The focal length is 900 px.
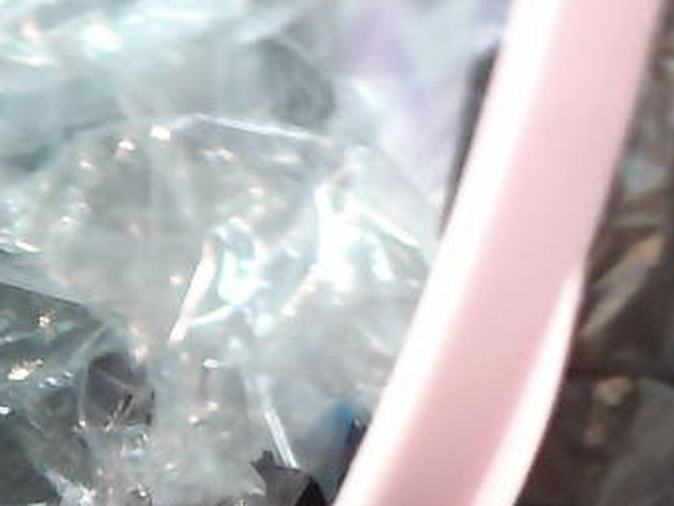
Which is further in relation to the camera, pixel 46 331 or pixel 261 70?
pixel 46 331

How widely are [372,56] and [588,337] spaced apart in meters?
0.059

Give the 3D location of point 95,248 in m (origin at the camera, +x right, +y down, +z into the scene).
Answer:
(-0.046, -0.001, 0.171)

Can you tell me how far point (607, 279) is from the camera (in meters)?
0.102

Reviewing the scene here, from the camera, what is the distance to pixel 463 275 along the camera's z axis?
10.2 centimetres

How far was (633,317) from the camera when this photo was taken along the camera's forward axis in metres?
0.104

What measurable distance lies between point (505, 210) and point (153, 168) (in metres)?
0.074

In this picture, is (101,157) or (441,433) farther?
(101,157)

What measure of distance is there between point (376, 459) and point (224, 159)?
5.8 centimetres

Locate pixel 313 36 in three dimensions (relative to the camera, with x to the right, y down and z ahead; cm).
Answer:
(-0.4, -3.4, 14.0)

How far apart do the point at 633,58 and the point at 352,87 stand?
53 mm

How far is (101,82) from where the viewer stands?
144 millimetres

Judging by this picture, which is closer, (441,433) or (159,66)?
(441,433)

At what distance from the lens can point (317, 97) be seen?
14.4 centimetres

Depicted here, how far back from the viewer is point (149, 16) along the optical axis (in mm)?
137

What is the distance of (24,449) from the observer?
0.675 feet

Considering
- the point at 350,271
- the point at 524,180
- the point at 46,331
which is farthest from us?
the point at 46,331

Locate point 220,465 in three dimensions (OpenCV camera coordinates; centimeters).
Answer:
(-2.4, 4.4, 19.0)

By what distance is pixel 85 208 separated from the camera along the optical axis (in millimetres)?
167

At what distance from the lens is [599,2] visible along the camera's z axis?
0.098 meters

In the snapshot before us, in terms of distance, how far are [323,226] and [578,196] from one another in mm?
47

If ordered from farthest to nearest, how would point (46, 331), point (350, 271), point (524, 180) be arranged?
point (46, 331) → point (350, 271) → point (524, 180)

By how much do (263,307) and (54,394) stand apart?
3.43 inches
